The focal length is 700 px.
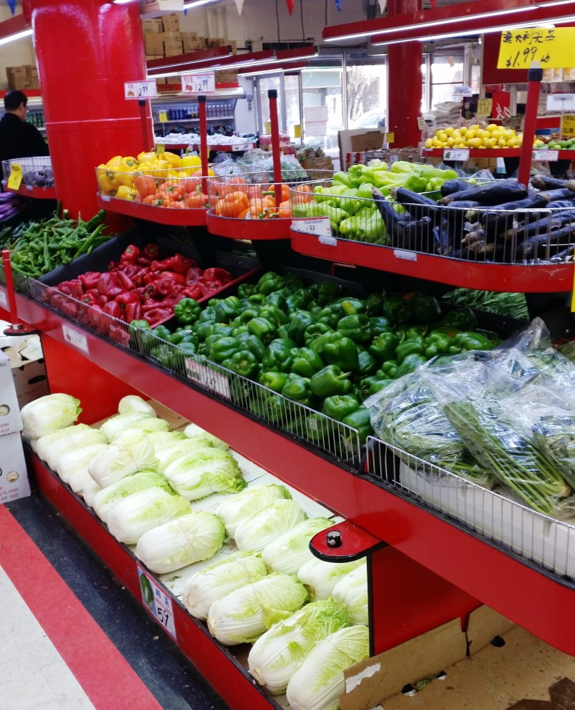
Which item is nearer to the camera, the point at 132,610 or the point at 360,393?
the point at 360,393

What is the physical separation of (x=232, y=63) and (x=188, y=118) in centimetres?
365

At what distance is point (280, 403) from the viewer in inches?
87.2

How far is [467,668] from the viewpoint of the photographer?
2.16 meters

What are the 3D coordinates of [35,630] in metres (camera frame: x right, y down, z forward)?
(-1.03, 1.13, 2.85)

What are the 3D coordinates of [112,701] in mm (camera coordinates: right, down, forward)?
(-620, 1223, 2457)

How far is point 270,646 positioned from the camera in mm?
2209

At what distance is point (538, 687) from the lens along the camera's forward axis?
2.09 m

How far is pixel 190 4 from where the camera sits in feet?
19.1

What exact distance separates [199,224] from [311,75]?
14119 millimetres

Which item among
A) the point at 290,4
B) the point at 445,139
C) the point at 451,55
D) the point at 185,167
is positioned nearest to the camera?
the point at 185,167

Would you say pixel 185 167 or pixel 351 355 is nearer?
pixel 351 355

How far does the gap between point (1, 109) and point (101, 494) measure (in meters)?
10.1

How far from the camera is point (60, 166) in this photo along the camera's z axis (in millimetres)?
4957

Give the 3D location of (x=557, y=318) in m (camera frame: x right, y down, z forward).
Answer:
(0.85, -0.12, 2.20)

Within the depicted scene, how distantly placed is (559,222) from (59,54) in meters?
3.91

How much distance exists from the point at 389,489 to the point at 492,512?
323mm

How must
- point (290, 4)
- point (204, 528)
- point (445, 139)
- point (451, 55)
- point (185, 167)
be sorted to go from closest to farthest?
1. point (204, 528)
2. point (185, 167)
3. point (290, 4)
4. point (445, 139)
5. point (451, 55)

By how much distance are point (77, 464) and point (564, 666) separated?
2441 millimetres

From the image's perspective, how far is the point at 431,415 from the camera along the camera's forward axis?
1.77m

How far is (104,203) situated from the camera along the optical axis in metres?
4.48

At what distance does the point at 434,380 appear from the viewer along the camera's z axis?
72.5 inches

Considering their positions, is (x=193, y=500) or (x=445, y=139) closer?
(x=193, y=500)
